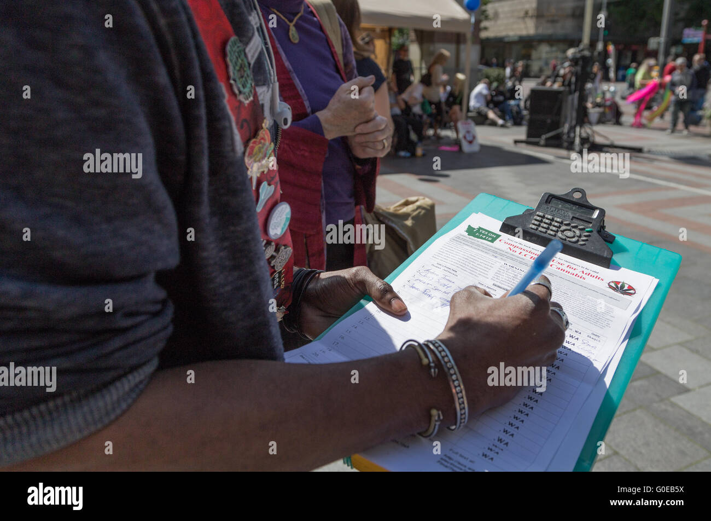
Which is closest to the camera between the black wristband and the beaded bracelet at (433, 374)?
The beaded bracelet
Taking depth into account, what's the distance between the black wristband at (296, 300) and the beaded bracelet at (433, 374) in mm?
250 mm
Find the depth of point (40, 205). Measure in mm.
388 mm
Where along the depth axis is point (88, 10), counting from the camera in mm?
389 mm
